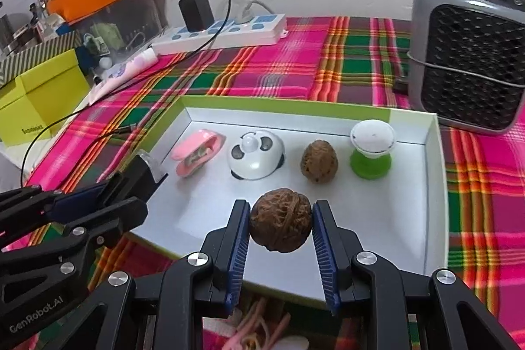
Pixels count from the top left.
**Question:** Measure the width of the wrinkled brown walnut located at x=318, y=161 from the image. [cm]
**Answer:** In reality, the wrinkled brown walnut located at x=318, y=161 is 2.6 centimeters wide.

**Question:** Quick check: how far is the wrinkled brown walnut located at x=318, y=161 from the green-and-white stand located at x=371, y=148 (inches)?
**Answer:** Between the wrinkled brown walnut located at x=318, y=161 and the green-and-white stand located at x=371, y=148, the distance is 1.4 inches.

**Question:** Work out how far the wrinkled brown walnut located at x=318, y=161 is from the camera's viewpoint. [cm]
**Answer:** Measured from the camera, the wrinkled brown walnut located at x=318, y=161 is 17.9 centimeters away.

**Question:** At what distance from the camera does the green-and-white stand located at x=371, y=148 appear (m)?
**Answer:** The distance from the camera to the green-and-white stand located at x=371, y=148 is 0.171 meters.

